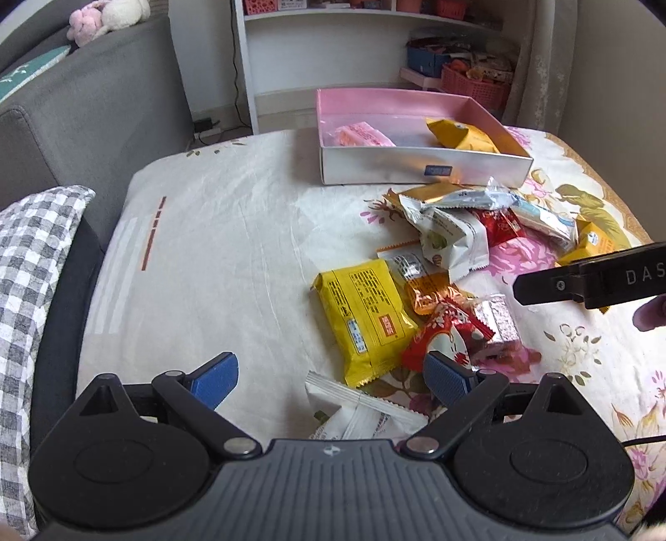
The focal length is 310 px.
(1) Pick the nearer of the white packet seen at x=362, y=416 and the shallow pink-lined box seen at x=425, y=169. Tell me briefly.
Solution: That's the white packet.
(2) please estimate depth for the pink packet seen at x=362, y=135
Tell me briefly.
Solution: That's 33.1 cm.
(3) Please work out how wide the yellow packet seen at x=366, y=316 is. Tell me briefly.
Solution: Probably around 5.2 cm.
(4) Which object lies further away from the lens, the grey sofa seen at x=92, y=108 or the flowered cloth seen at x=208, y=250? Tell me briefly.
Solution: The grey sofa is farther.
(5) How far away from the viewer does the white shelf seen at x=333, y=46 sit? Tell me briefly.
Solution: Around 93.5 cm.
